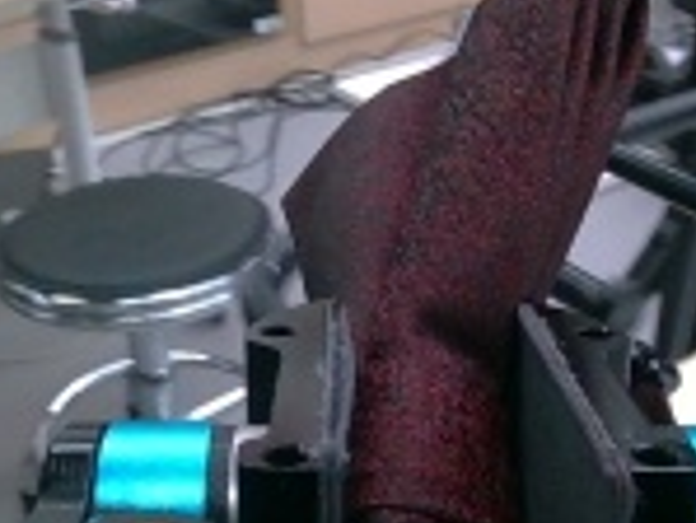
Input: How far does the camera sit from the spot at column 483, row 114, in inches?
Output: 5.0in, roughly.
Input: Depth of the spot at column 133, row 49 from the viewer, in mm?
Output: 2606mm, roughly.
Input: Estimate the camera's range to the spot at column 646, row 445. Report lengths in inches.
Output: 3.1in.
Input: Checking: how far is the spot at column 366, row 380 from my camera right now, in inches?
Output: Estimated at 4.3in.
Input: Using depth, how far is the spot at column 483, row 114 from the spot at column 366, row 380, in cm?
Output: About 3.8cm, straight-line.
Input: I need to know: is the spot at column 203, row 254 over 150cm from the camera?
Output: no
